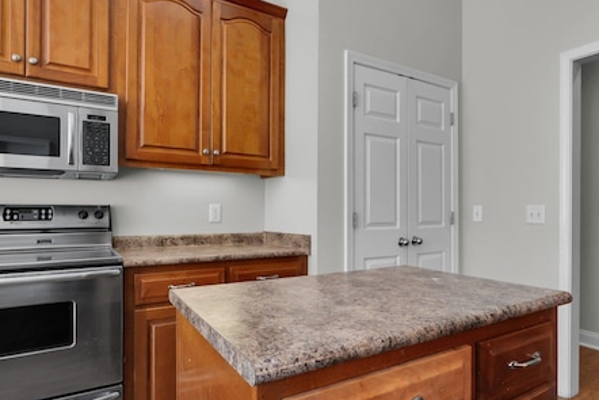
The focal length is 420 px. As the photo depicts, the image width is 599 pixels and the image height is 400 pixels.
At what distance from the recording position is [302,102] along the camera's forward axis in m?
2.72

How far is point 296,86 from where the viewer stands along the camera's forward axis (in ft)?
9.12

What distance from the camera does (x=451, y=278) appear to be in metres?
1.38

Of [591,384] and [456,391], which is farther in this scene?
[591,384]

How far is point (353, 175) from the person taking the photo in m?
2.71

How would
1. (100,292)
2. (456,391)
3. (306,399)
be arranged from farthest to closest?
(100,292) > (456,391) > (306,399)

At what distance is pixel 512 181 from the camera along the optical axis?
2.94 metres

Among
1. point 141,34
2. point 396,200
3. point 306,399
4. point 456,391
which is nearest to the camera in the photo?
point 306,399

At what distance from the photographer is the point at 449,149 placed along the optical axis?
3.23 m

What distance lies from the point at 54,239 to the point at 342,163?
5.47 feet

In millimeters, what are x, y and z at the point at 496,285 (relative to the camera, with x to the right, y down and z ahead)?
(605, 262, 1248)

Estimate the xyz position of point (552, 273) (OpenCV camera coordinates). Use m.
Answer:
(1.67, 0.48, 2.66)

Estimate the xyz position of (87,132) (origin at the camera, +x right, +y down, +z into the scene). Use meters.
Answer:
(-1.06, -0.34, 2.22)

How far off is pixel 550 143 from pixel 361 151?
126cm

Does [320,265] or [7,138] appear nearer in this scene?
[7,138]

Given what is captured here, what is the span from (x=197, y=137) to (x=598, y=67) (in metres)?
3.27

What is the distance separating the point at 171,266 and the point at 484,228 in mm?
2268

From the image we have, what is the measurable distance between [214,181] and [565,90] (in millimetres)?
2378

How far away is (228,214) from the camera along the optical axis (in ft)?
9.81

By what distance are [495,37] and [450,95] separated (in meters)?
0.52

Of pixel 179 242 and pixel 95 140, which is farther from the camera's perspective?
pixel 179 242

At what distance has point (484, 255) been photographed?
312 centimetres

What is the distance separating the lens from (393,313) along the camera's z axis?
37.1 inches
